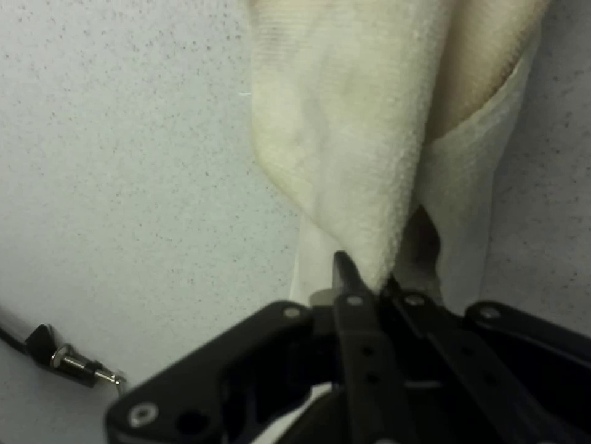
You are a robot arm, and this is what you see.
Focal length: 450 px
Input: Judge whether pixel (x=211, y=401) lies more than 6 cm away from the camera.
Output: Yep
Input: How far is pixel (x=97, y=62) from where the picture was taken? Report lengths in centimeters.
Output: I'd estimate 29.4 cm.
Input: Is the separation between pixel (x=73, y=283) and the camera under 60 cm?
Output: Yep
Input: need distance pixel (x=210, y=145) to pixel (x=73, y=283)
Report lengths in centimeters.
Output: They're about 25.6 cm apart.
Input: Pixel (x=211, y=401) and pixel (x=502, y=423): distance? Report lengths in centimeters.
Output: About 5.3 cm, straight-line.
